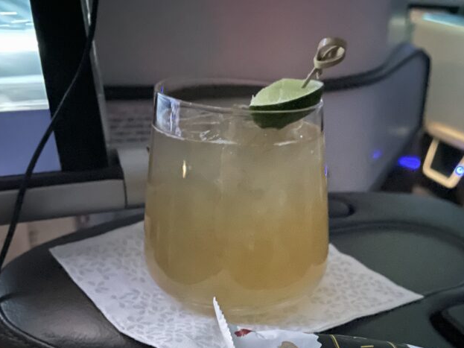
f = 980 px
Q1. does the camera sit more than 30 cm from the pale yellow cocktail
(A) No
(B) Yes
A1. B

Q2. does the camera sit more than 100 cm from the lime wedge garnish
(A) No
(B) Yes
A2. A

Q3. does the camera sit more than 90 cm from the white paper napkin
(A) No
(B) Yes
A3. A

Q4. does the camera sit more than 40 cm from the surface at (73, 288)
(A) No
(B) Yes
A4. B

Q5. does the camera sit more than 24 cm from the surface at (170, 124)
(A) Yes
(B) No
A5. A

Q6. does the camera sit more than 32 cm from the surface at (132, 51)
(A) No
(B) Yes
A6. B

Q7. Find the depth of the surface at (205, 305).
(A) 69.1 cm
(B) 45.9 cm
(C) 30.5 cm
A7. B

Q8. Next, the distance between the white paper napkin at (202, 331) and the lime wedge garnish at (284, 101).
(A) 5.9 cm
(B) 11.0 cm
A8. B

